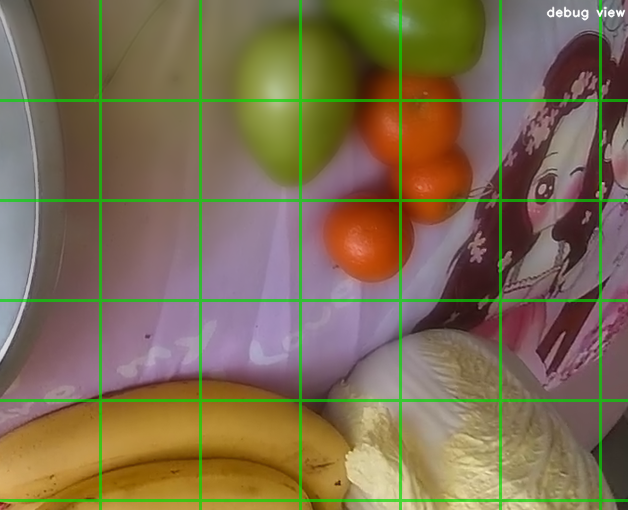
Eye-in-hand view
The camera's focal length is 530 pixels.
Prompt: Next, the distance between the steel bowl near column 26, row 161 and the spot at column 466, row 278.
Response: Roughly 24.2cm.

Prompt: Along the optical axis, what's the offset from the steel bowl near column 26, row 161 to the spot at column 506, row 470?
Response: Roughly 7.7cm.

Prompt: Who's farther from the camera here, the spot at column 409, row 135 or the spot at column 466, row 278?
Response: The spot at column 466, row 278.

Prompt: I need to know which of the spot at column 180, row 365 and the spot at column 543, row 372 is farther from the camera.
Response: The spot at column 543, row 372.

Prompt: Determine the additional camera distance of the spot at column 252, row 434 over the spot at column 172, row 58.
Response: Roughly 7.3cm.

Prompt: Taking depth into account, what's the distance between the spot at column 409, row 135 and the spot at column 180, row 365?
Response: Roughly 13.0cm.

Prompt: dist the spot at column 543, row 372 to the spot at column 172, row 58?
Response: Roughly 46.3cm.

